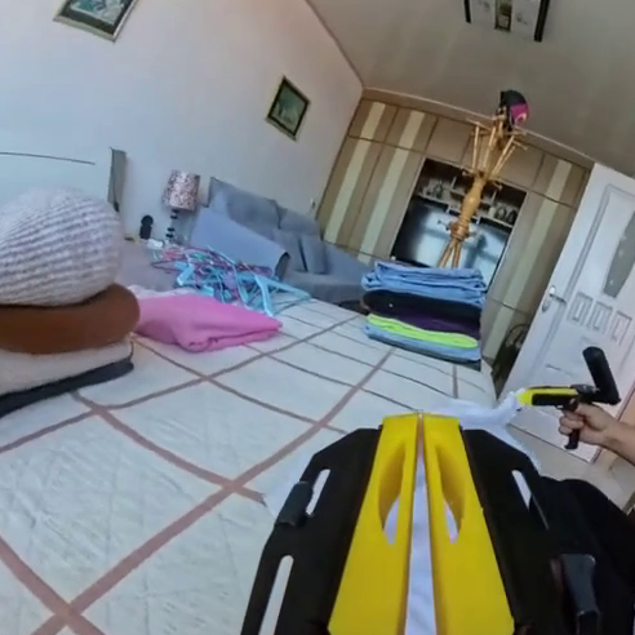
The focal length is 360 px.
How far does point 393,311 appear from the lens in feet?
3.59

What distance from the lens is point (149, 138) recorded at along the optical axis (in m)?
2.20

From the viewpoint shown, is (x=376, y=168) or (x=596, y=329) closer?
(x=596, y=329)

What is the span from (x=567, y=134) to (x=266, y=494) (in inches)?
167.99

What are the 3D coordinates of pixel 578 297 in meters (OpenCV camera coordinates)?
(1.760, -0.241, 2.092)

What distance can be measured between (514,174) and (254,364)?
13.523ft

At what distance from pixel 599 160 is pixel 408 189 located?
217.1 centimetres

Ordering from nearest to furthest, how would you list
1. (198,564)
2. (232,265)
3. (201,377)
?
(198,564) < (201,377) < (232,265)

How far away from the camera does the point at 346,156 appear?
171.87 inches

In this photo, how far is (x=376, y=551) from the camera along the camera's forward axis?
6.5 centimetres

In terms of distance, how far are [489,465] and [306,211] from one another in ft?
14.49

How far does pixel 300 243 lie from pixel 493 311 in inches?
87.00

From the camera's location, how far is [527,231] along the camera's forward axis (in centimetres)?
359.4

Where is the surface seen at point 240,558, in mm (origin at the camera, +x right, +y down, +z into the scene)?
(-66, 171, 228)

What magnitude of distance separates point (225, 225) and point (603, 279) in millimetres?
2585

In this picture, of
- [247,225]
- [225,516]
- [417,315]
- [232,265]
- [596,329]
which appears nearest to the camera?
[225,516]

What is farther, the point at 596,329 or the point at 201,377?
the point at 596,329

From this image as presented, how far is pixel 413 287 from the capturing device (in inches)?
42.18

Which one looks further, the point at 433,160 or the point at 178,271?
the point at 433,160

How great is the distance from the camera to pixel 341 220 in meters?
4.44

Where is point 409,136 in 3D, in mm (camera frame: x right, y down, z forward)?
(949, -2177, 4013)

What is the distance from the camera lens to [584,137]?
2869 mm

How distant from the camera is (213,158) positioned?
2.76 m
